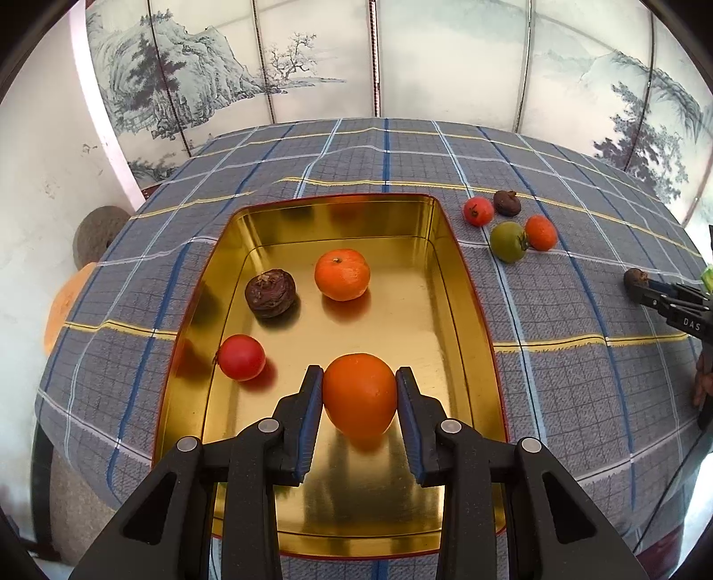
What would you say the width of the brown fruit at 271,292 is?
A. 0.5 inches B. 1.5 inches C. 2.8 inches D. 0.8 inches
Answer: B.
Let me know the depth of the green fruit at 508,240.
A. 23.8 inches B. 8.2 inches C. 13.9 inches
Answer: B.
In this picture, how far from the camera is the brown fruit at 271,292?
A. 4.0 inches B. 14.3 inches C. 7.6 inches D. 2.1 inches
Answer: C.
